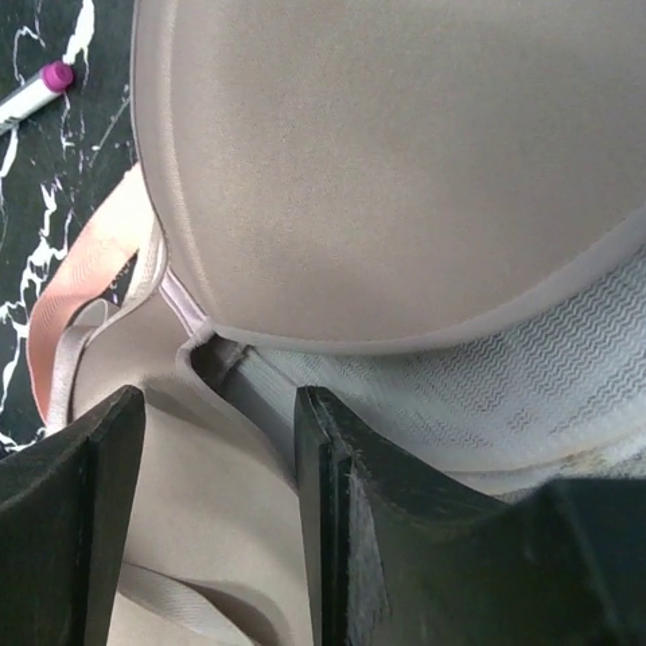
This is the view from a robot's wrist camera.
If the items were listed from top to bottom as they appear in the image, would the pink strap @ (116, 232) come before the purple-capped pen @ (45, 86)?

no

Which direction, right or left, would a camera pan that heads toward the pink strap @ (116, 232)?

left

